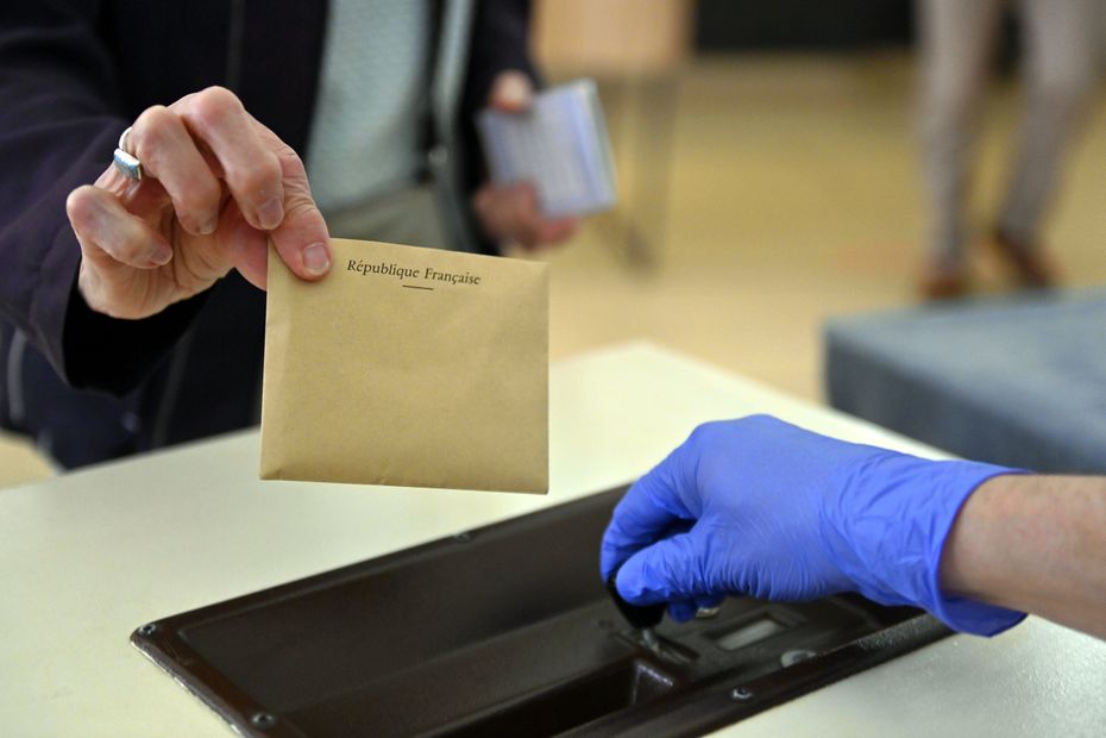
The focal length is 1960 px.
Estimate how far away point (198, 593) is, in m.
0.907
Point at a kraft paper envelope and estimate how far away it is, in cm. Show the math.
Pixel: (408, 371)
Opposite edges: (265, 369), (546, 371)
Size in pixels = sqrt((546 - 265)**2 + (371 - 369)**2) = 281 px
True size ~ 11.6 cm
Depth = focal length * true size / size in pixels = 1960 * 11.6 / 281 = 80.9 cm
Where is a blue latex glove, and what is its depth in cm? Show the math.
Pixel: (793, 523)
Opposite edges: (611, 519), (950, 526)
Size in pixels = sqrt((950 - 611)**2 + (526 - 519)**2) = 339 px
True size ~ 14.9 cm
Depth = focal length * true size / size in pixels = 1960 * 14.9 / 339 = 86.1 cm
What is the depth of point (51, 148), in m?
0.941
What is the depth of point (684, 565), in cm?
87.5
